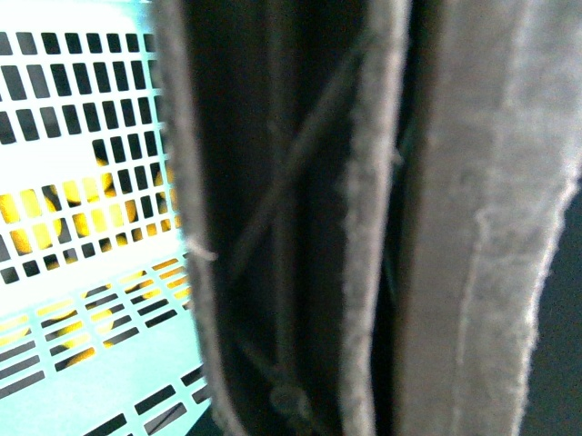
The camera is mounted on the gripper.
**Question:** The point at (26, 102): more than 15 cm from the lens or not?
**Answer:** Yes

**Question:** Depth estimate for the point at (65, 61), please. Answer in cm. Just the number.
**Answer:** 23.5

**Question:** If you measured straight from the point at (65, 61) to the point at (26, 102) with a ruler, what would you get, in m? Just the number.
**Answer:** 0.036

